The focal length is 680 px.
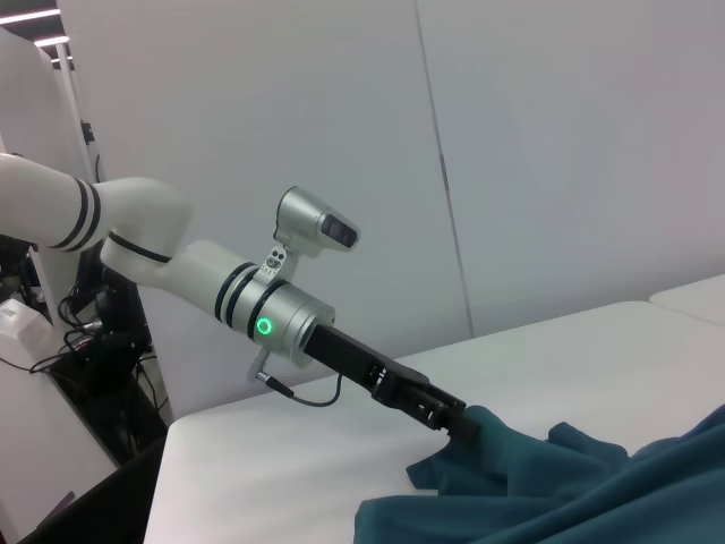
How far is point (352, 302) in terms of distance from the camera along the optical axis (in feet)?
3.159

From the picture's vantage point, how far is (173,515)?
63.5 cm

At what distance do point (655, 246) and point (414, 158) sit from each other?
38.4cm

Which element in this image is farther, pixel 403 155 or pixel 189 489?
pixel 403 155

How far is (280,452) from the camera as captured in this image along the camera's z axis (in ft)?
2.397

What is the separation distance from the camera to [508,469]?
0.532 m

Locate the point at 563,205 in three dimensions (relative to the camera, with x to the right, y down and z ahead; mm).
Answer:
(279, -100, 984)

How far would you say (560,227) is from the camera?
0.990 meters

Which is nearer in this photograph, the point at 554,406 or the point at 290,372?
the point at 554,406

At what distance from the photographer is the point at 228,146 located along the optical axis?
902 mm

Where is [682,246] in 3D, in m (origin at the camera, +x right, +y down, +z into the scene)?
(0.462, -0.043, 1.019)

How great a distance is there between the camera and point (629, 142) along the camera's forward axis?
976mm

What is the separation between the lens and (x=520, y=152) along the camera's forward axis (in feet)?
3.149

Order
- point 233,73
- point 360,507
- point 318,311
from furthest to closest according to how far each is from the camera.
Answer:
point 233,73, point 318,311, point 360,507

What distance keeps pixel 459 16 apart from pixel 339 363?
541 mm

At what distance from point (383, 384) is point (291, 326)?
9.5 centimetres

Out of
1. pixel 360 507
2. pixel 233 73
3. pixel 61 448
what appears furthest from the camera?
pixel 61 448

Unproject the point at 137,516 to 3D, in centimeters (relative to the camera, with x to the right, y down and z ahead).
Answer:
(-28.5, 29.7, 85.6)

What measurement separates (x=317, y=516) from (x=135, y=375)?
53.90 inches

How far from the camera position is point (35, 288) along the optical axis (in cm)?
182.1

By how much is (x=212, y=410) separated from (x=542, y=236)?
1.703 feet

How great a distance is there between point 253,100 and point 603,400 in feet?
1.852

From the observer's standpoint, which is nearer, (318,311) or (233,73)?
(318,311)
